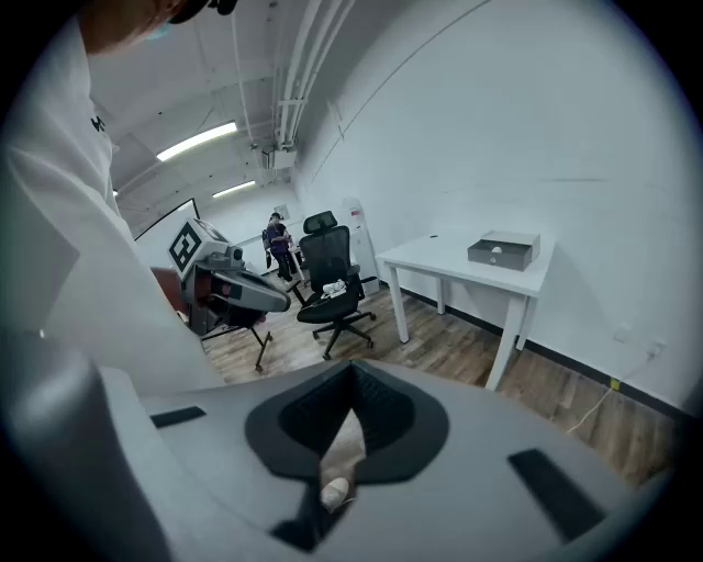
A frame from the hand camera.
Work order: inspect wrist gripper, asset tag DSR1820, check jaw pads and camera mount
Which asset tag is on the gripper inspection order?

DSR1820

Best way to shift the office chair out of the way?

roll it on its casters

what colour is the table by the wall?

white

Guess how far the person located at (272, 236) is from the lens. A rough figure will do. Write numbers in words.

ten feet

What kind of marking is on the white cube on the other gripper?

black and white square fiducial marker

